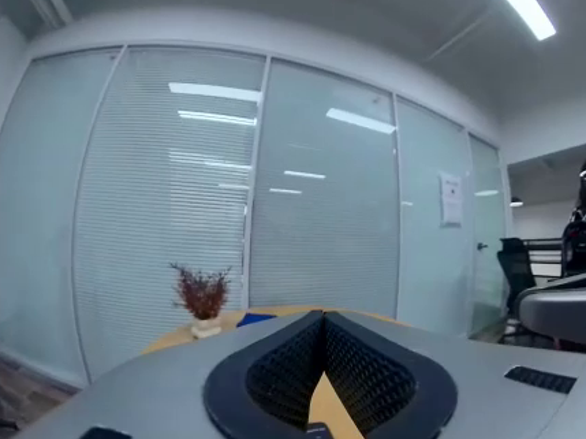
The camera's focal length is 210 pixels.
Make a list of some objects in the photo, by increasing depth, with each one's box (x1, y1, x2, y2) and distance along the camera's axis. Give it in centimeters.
potted red plant: [171, 264, 229, 338]; 59.3 cm
white paper sign: [440, 172, 463, 226]; 170.3 cm

